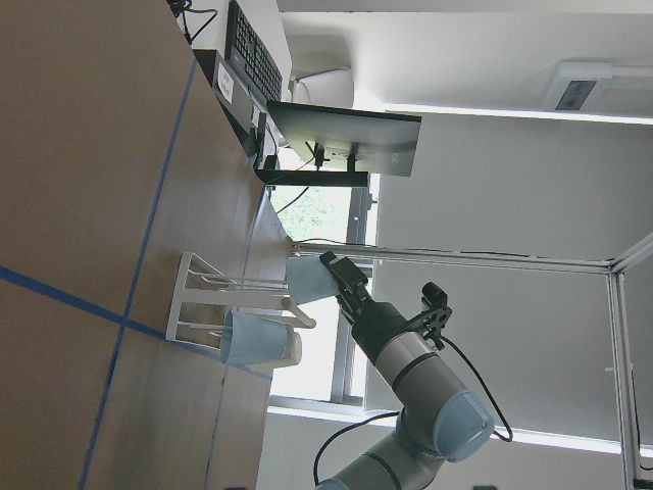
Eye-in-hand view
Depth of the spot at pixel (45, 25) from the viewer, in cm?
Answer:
41.2 centimeters.
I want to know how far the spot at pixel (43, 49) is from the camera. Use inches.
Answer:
16.3 inches.
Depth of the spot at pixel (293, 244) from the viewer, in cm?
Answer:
141.9 centimeters.
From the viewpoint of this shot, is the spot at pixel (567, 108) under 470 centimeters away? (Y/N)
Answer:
Y.
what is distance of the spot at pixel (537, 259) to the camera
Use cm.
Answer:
132.7 centimeters.
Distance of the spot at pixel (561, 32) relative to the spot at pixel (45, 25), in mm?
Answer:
2306 millimeters.
